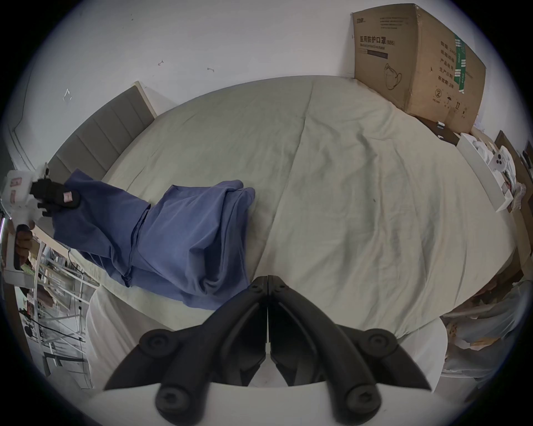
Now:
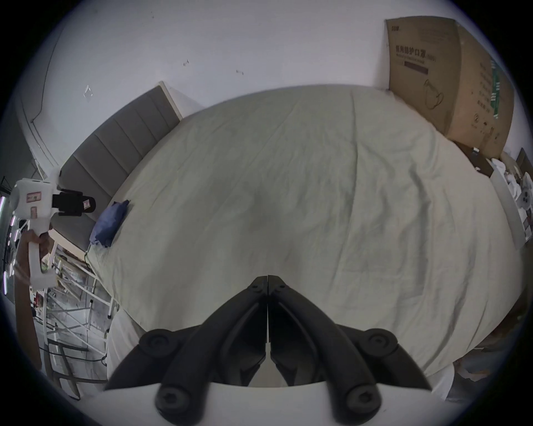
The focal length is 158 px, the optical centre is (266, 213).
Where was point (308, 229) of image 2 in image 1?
[253, 182]
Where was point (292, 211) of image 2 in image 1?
[241, 171]
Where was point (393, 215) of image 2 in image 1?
[335, 166]
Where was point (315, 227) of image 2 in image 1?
[259, 180]
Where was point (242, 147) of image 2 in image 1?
[206, 131]
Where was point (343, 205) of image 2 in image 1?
[285, 162]
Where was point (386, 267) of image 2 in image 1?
[328, 206]
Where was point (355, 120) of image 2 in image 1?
[310, 101]
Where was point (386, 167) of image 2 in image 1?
[331, 132]
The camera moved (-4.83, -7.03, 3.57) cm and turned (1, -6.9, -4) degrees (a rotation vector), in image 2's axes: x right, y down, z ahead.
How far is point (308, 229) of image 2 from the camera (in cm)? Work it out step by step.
In image 1: (253, 182)
Lens distortion: small
With the camera's turn undone = (253, 182) rotated by (-1, 6.9, 4) degrees = (274, 185)
Parallax in y = 185 − 229 = -44 px
Pixels from centre = 185 − 213 = -28 px
Depth = (focal length × move down − pixels from centre × move ahead) / parallax = (158 × (-7.03) − (-28) × 3.57) / (-44) = (-1110.74 − (-99.96)) / (-44) = -1010.78 / (-44) = 23.0 cm
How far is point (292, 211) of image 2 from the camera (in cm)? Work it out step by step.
In image 1: (241, 171)
Lens distortion: small
With the camera's turn undone = (241, 171) rotated by (-1, 6.9, 4) degrees = (263, 173)
Parallax in y = 173 − 211 = -38 px
Pixels from centre = 173 − 213 = -40 px
Depth = (focal length × move down − pixels from centre × move ahead) / parallax = (158 × (-7.03) − (-40) × 3.57) / (-38) = (-1110.74 − (-142.8)) / (-38) = -967.94 / (-38) = 25.5 cm
